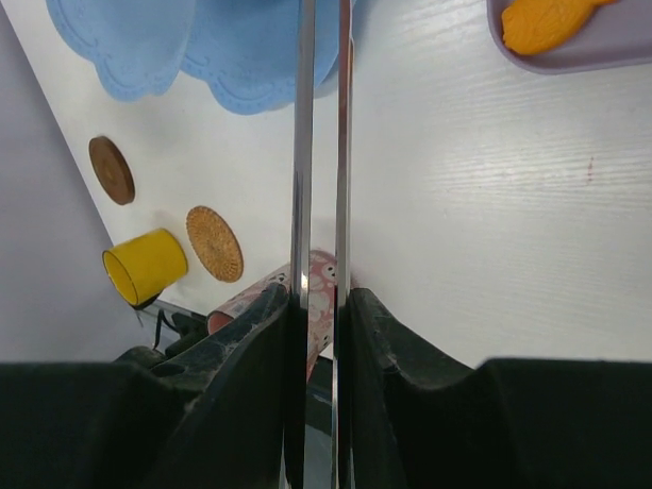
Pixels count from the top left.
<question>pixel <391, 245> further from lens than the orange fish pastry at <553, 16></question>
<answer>yes</answer>
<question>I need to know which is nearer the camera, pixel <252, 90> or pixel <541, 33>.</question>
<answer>pixel <541, 33></answer>
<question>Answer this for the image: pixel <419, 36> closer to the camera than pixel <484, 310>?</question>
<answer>yes</answer>
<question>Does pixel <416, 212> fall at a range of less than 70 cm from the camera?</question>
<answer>yes</answer>
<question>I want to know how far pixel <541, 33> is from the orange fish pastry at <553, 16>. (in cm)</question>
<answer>0.8 cm</answer>
